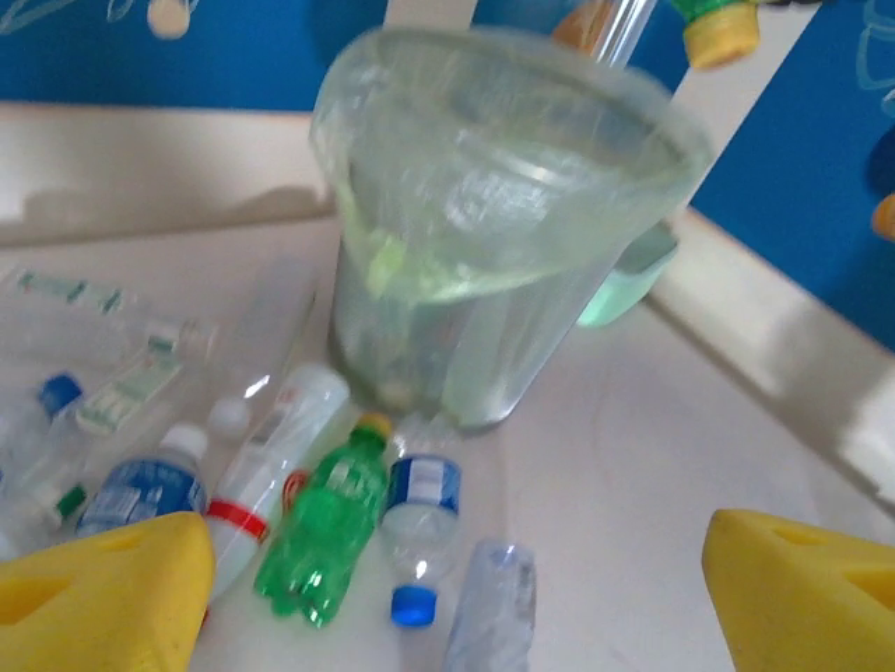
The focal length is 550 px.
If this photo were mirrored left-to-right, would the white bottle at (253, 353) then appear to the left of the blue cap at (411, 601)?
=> No.
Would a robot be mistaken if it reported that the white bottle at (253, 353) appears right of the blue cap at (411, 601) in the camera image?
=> Yes.
